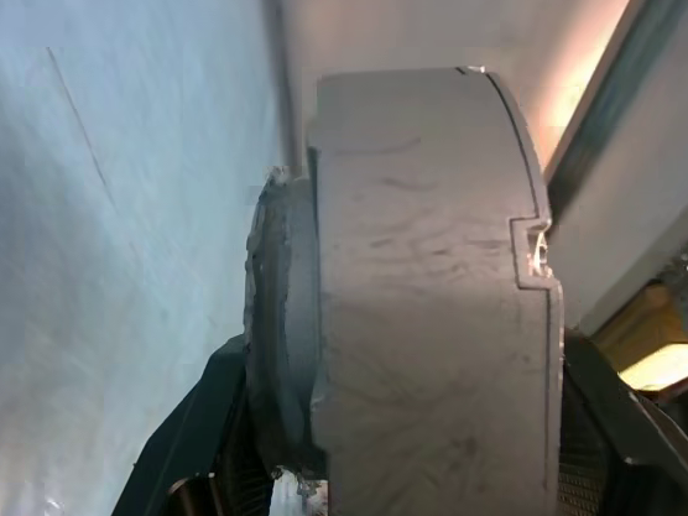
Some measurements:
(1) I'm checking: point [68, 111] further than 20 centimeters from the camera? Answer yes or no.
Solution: no
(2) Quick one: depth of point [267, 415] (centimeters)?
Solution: Its depth is about 7.2 centimeters.
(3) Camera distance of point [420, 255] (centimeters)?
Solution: Maybe 6.4 centimeters.
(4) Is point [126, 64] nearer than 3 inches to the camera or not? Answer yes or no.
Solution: no
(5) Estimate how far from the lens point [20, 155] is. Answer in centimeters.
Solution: Estimated at 12.5 centimeters.
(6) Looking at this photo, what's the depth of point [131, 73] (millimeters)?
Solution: Somewhere near 197 millimeters.
